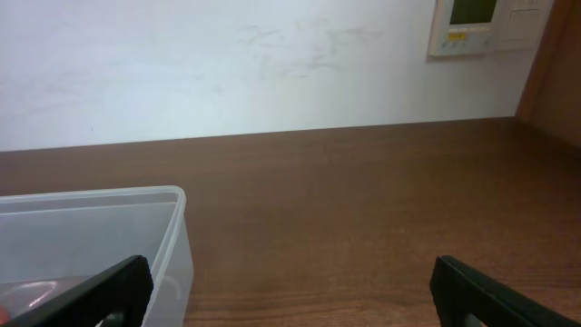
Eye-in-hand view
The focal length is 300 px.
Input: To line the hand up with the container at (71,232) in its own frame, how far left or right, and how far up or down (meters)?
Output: Left 0.213 meters / down 0.109 meters.
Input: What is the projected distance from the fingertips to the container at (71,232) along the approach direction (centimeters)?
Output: 15.8 centimeters.
